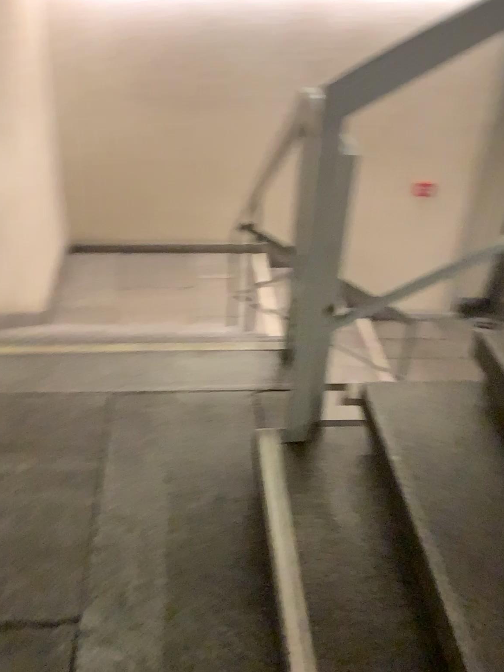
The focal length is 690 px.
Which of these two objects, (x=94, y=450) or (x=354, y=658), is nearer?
(x=354, y=658)

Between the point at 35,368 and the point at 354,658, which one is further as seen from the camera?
the point at 35,368

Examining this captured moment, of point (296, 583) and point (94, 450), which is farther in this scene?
point (94, 450)

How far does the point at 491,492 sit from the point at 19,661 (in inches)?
44.0

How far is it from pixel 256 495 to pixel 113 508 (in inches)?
15.6

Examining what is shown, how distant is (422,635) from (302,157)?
102cm

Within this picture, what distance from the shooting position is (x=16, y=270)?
3.94 metres

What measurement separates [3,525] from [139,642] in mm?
526

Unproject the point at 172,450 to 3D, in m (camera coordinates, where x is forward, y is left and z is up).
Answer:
(2.09, 0.24, -0.35)

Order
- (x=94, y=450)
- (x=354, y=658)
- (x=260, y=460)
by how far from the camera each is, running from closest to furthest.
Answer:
(x=354, y=658) → (x=260, y=460) → (x=94, y=450)

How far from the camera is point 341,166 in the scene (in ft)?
4.88

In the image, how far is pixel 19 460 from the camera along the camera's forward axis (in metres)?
2.03

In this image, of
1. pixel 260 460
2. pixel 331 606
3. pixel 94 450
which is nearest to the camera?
pixel 331 606

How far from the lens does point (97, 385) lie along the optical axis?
2347 millimetres

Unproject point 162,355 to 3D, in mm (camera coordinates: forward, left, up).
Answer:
(2513, 329, -73)

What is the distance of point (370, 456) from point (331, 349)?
1.00 feet

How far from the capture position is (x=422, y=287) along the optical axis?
5.56ft

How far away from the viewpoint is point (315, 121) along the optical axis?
1438mm

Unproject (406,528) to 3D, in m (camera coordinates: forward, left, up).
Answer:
(1.50, -0.34, -0.42)

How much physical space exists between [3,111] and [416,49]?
117 inches

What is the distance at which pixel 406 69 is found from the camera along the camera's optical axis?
4.53 feet

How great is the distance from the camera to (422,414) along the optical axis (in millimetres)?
1776

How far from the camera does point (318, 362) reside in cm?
187
